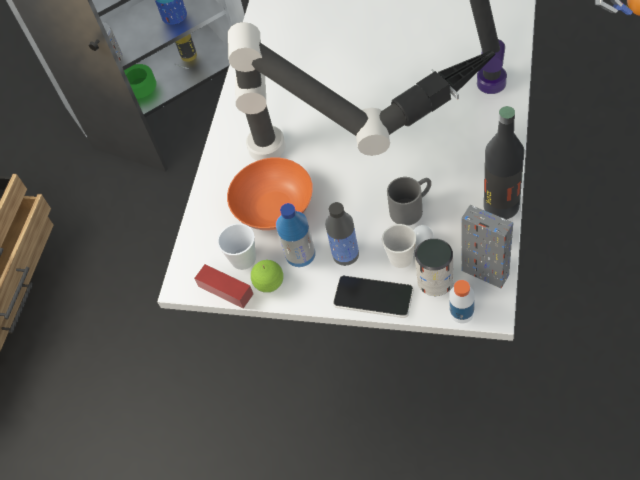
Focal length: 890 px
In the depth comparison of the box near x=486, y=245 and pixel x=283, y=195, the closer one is the box near x=486, y=245.
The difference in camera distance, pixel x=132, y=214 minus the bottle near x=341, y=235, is 1.0 meters.
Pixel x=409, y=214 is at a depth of 1.9 meters.
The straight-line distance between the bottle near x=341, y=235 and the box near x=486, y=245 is 0.3 meters.
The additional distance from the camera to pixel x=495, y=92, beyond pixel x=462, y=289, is 0.4 meters.
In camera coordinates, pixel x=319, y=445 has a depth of 2.3 meters.
